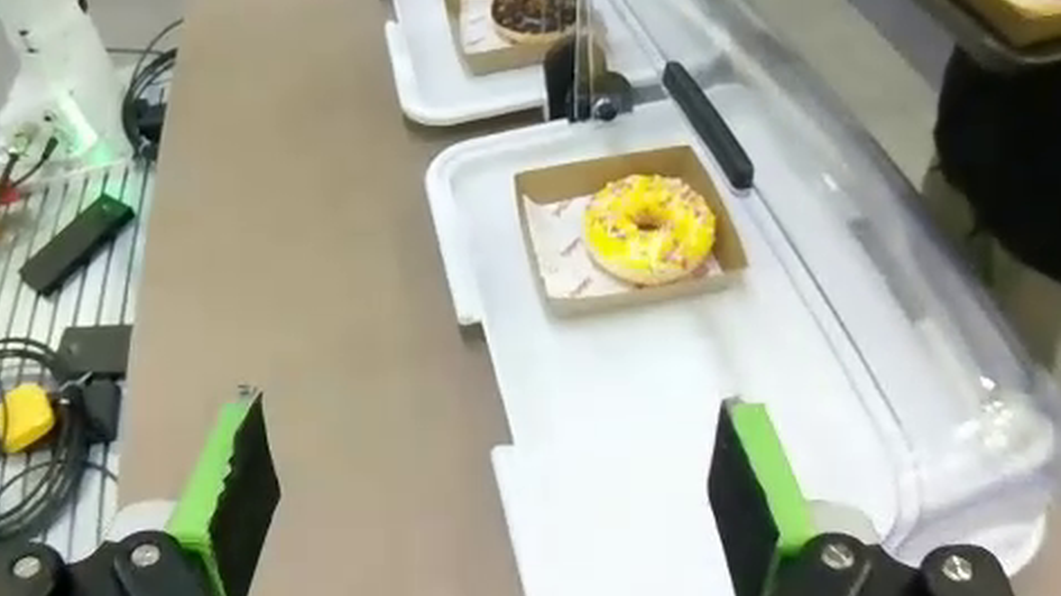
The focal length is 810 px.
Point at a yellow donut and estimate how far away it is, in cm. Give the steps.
Position in the image: (647, 225)
Edge pixels: (584, 230), (714, 230)
Size in the image = 714 − 584 = 130 px
Physical size ≈ 9.2 cm
Distance = focal length × physical size / size in the image = 810 × 9.2 / 130 = 57.3 cm
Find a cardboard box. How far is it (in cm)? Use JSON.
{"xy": [548, 187], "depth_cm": 62.2}
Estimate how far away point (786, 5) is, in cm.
234.8
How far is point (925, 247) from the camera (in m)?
0.349
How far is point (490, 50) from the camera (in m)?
0.745
